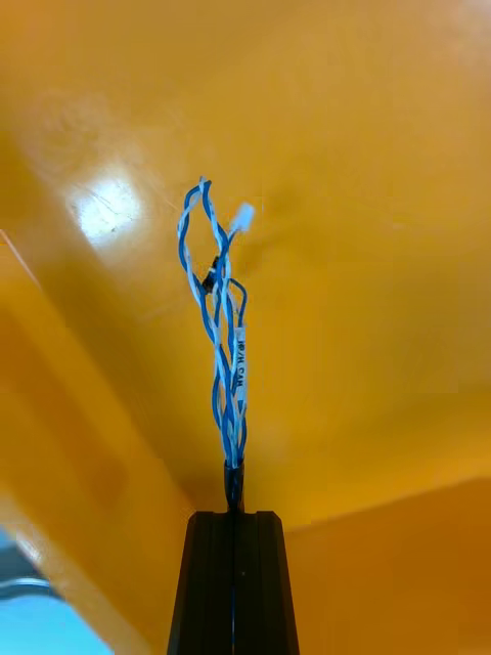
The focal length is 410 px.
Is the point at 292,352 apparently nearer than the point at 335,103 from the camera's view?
No

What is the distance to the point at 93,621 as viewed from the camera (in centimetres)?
15.2

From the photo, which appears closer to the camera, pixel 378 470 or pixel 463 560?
pixel 463 560

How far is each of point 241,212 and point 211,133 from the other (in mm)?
30

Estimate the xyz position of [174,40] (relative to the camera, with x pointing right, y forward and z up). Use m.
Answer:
(-0.021, 0.136, 0.098)

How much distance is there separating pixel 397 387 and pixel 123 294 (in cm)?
12.4

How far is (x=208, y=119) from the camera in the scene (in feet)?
0.47

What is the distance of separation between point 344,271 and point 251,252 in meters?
0.04

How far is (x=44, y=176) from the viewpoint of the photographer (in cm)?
15.8

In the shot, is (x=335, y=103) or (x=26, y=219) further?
(x=26, y=219)

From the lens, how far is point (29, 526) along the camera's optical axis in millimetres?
139

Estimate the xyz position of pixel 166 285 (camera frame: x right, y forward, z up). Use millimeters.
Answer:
(-29, 169, 18)

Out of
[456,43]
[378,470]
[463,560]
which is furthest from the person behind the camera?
[378,470]

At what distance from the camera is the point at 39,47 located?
5.57 inches

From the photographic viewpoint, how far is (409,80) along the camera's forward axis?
0.13 meters

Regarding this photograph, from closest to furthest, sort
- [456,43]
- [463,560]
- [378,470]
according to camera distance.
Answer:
1. [456,43]
2. [463,560]
3. [378,470]

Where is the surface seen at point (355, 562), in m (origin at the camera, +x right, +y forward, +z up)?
(0.053, 0.178, -0.105)

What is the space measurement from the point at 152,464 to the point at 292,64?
17.9cm

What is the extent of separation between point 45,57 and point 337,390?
170 mm

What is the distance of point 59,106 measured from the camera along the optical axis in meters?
0.15

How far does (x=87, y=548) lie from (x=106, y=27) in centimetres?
18.7

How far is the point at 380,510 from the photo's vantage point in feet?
0.64

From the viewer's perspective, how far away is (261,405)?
0.18 meters
